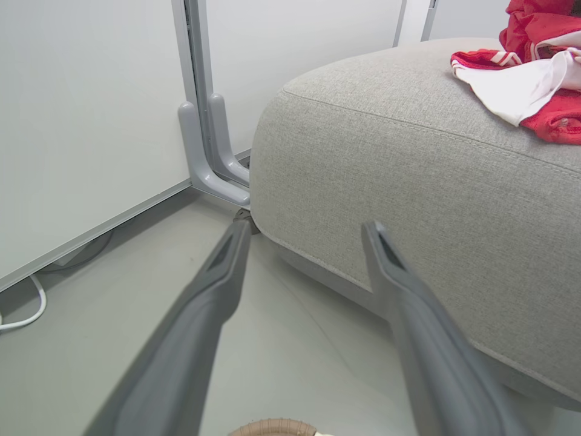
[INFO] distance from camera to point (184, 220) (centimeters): 68.2
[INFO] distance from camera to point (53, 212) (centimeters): 47.3
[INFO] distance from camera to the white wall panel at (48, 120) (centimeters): 42.0
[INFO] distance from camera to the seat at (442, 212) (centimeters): 27.5
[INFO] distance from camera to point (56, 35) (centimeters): 38.7
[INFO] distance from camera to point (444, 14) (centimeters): 111.4
